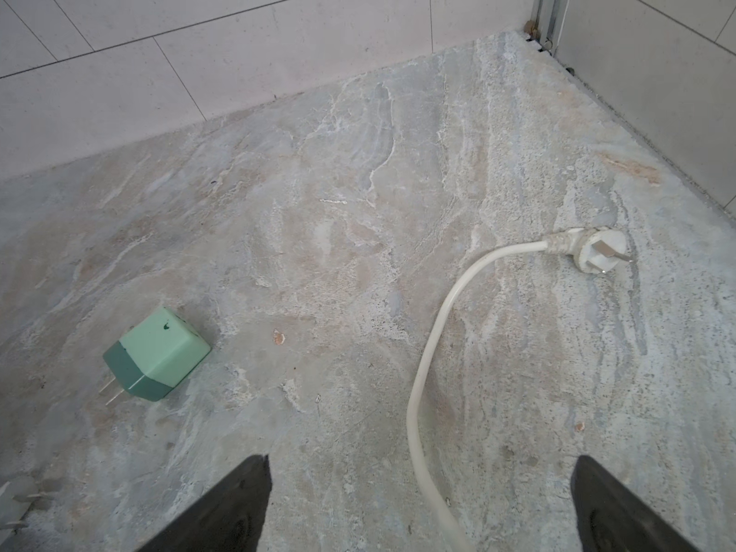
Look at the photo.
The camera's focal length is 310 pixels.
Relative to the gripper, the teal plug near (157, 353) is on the left.
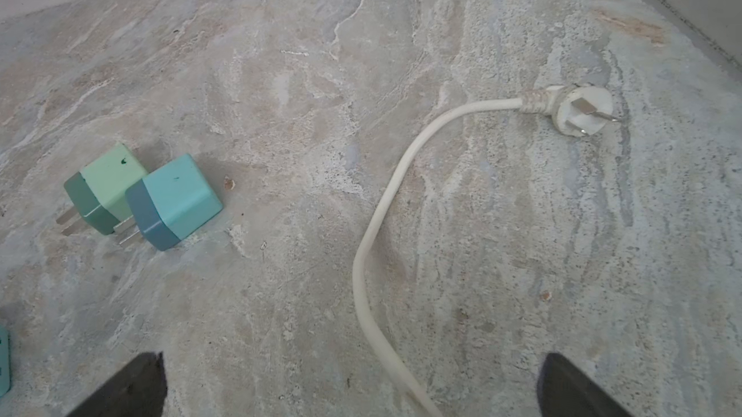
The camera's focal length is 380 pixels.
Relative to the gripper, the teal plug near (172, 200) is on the left.
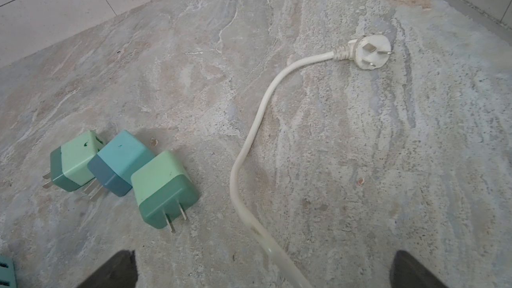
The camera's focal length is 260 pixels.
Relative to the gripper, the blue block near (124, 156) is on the left.
